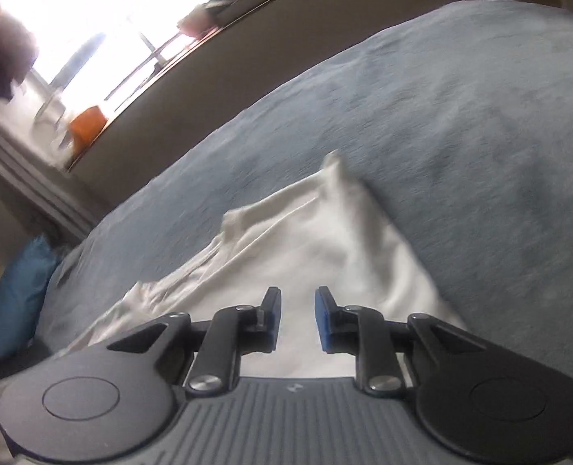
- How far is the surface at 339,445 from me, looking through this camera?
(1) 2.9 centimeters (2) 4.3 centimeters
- 2
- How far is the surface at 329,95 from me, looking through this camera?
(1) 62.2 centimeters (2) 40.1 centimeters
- 2
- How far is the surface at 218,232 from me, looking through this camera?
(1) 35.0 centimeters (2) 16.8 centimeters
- 1
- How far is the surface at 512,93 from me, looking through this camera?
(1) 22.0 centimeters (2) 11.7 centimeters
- 1
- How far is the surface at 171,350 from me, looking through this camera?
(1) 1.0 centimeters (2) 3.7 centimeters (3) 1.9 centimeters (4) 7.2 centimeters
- 4
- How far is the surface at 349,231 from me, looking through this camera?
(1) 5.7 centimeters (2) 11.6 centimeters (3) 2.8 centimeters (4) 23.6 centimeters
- 4
